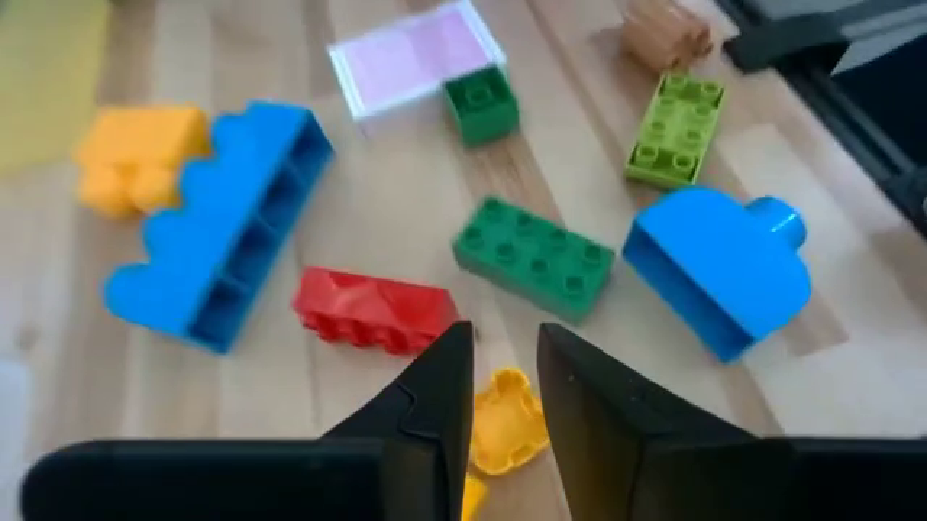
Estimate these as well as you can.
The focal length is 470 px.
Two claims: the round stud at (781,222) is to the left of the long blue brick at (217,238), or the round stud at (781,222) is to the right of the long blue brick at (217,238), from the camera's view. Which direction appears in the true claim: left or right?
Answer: Right.
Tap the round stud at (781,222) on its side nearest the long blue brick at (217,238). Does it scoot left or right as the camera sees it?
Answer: Right.
